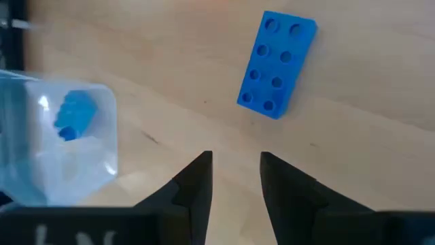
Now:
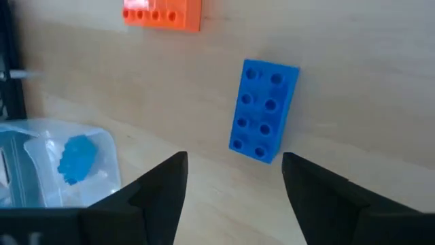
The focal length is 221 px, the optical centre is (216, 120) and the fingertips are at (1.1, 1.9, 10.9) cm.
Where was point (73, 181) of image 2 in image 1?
[70, 137]
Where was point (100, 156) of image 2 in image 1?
[99, 113]
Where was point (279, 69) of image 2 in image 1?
[298, 21]
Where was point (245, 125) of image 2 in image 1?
[257, 77]
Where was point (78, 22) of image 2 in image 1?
out of view
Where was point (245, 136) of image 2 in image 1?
[255, 89]
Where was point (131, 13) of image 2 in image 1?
out of view
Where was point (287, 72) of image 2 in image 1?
[306, 24]
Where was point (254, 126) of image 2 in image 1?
[266, 79]
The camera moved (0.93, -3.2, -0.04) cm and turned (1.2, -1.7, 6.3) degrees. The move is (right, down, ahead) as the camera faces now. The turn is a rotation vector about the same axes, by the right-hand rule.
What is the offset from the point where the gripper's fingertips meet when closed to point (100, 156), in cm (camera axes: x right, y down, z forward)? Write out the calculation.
In image 1: (99, 113)
Lens distortion: small
Corrected for the turn = (99, 113) rotated by (-1.2, 1.7, -6.3) degrees = (107, 130)
Disparity in y = 130 - 156 = -26 px
Pixels from centre = 130 - 120 = 10 px
Depth = (focal length * move down - pixels from centre * move ahead) / disparity = (221 * (-3.2) - 10 * (-0.04)) / (-26) = (-707.2 - (-0.4)) / (-26) = -706.8 / (-26) = 27.2 cm
Right of the camera ≈ -14.5 cm
Down from the camera ≈ 4.5 cm
From the fingertips = (right, down, depth) - fingertips = (-14.5, 4.5, 27.2) - (1.1, 1.9, 10.9) = (-15.6, 2.6, 16.3) cm
Is that point where the fingertips would close? no
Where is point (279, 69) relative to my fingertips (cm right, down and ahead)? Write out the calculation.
In image 1: (298, 21)
Lens distortion: small
Corrected for the turn = (298, 21) rotated by (-1.2, 1.7, -6.3) degrees = (294, 17)
Disparity in y = 17 - 69 = -52 px
Pixels from centre = 17 - 120 = -103 px
Depth = (focal length * move down - pixels from centre * move ahead) / disparity = (221 * (-3.2) - (-103) * (-0.04)) / (-52) = (-707.2 - 4.12) / (-52) = -711.32 / (-52) = 13.7 cm
Right of the camera = (x - centre x) * depth / focal length = (279 - 216) * 13.7 / 221 = 3.9 cm
Down from the camera = (y - centre y) * depth / focal length = (69 - 120) * 13.7 / 221 = -3.2 cm
From the fingertips = (right, down, depth) - fingertips = (3.9, -3.2, 13.7) - (1.1, 1.9, 10.9) = (2.8, -5.1, 2.8) cm
Is that point where the fingertips would close? no
